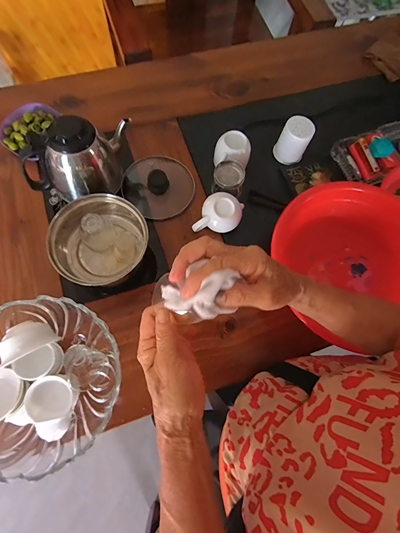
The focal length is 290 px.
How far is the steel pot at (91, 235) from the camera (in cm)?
52.6
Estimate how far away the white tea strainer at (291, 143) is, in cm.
63.9
